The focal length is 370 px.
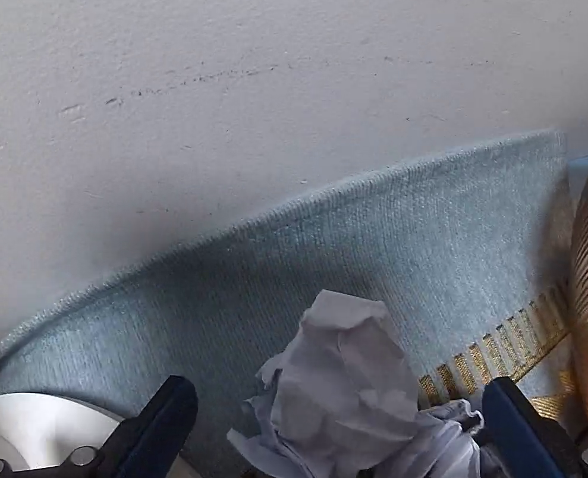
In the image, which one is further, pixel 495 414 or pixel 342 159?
pixel 342 159

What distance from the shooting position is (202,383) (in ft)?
0.416

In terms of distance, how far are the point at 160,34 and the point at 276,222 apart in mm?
95

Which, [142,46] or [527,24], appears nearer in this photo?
[142,46]

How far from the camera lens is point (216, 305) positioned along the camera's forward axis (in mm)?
141

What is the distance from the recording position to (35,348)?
0.379ft

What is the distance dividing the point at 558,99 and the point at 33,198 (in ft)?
1.037

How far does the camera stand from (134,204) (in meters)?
0.135

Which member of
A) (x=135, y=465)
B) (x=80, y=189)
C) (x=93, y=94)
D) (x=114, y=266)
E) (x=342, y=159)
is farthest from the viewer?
(x=342, y=159)

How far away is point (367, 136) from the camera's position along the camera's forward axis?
0.167 metres

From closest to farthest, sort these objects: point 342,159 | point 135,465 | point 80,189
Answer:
point 135,465 < point 80,189 < point 342,159

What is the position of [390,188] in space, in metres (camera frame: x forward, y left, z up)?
(0.181, -0.049, 0.026)

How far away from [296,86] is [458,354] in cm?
13.4

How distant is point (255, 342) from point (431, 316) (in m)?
0.081

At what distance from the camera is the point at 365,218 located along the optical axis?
0.171m

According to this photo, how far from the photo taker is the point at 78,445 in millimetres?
95

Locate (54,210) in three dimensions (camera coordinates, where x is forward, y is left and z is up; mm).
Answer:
(116, 90, 13)

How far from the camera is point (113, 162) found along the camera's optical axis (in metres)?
0.115

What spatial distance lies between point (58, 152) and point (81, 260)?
0.057 meters

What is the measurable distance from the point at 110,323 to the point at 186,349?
0.108 feet

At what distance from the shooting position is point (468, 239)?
180mm

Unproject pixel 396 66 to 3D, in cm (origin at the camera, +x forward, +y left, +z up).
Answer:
(13.7, -4.1, 7.3)

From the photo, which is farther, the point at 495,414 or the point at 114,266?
the point at 114,266
